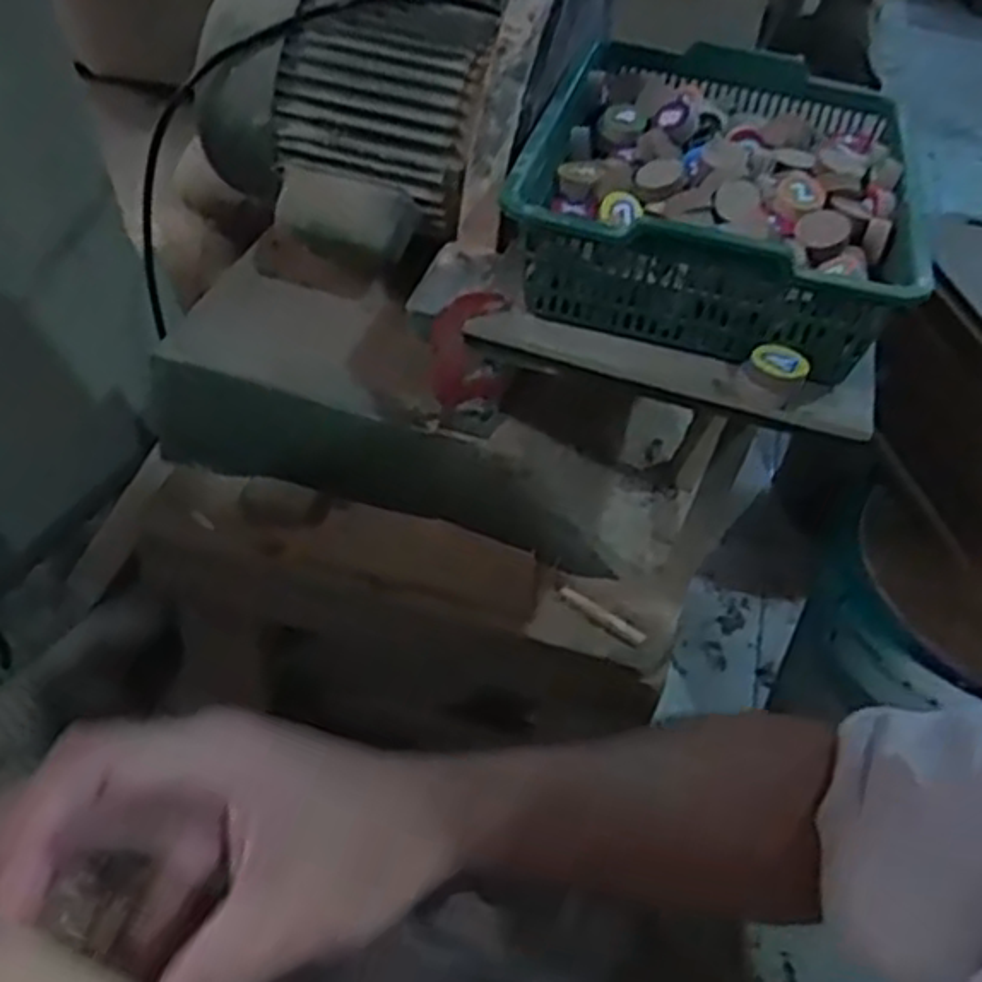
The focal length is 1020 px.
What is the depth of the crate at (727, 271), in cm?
65.1
